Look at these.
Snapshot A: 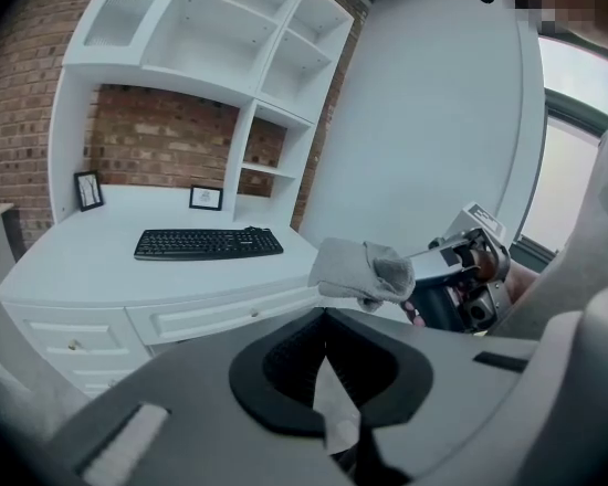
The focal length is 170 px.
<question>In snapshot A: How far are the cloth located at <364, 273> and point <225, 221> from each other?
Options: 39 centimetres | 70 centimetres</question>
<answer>70 centimetres</answer>
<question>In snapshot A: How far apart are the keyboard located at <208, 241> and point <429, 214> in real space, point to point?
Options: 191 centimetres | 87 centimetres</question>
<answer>87 centimetres</answer>
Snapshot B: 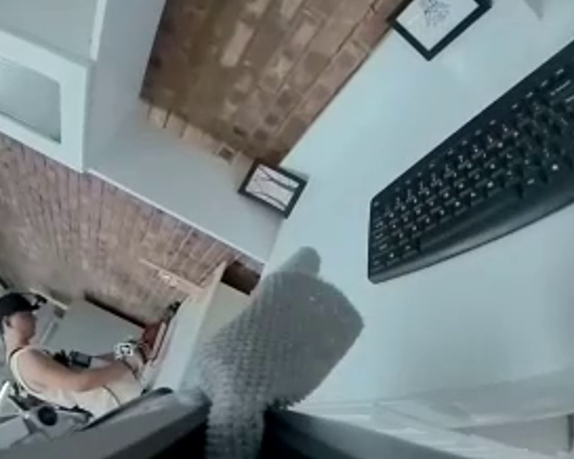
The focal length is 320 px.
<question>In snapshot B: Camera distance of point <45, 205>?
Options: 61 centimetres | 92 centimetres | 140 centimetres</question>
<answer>140 centimetres</answer>
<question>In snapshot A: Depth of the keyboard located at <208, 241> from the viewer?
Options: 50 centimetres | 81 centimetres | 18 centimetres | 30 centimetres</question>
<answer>50 centimetres</answer>
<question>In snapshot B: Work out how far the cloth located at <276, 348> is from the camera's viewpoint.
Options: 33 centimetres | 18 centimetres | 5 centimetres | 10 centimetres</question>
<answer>10 centimetres</answer>
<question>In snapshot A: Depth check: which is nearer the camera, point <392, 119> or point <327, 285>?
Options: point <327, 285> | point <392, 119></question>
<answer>point <327, 285></answer>
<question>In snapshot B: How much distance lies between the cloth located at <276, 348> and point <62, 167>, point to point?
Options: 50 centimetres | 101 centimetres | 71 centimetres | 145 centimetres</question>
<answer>145 centimetres</answer>
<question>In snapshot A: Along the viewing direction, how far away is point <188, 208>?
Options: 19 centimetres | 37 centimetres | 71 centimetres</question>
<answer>71 centimetres</answer>
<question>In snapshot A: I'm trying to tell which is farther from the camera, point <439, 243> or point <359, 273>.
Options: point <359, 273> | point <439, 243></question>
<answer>point <439, 243></answer>
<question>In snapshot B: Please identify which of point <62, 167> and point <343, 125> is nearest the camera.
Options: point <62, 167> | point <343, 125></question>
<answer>point <343, 125></answer>
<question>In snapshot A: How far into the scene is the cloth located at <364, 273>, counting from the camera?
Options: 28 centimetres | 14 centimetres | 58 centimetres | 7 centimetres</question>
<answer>14 centimetres</answer>
